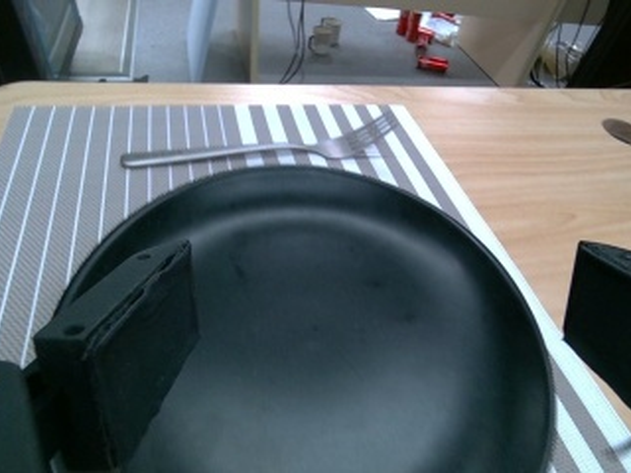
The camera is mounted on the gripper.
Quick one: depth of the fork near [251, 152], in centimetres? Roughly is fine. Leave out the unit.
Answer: 31
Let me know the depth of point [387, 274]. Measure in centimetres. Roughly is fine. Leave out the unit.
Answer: 23
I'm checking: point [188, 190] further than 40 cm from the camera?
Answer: No
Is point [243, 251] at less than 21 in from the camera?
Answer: Yes
